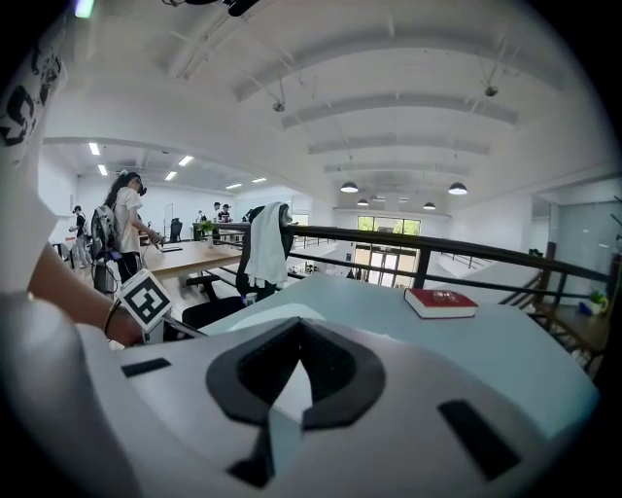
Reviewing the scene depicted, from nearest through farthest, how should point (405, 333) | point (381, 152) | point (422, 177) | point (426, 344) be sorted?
point (426, 344)
point (405, 333)
point (381, 152)
point (422, 177)

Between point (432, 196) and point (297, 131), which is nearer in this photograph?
point (297, 131)

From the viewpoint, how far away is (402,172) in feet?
15.465

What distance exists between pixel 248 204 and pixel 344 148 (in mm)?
4075

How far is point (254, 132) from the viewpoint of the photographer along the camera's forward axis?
109.19 inches

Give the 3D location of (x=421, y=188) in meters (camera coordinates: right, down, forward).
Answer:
(4.634, -2.425, 4.891)

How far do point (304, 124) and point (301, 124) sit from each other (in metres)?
0.080

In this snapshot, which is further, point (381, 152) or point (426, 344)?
point (381, 152)

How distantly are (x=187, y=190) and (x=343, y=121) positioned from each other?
225.09 inches

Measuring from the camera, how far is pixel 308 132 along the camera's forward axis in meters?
3.529

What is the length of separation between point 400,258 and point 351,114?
5.743m

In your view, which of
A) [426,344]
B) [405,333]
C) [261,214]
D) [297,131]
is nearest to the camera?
[426,344]

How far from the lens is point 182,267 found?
759 millimetres

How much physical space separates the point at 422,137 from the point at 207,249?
5.532 meters

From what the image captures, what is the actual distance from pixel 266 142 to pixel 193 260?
138.36 inches

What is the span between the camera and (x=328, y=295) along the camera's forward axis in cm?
59.5

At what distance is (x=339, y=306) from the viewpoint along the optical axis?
0.507m

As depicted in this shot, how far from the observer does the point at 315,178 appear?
5.156 m

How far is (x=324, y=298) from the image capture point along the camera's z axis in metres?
0.573

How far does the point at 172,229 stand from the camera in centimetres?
317.7

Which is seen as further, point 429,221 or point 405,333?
point 429,221

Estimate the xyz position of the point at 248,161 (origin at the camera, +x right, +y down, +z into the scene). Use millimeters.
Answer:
(-1319, -1897, 2858)

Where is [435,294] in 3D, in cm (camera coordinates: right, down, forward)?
(50.5, 18.4, 45.7)
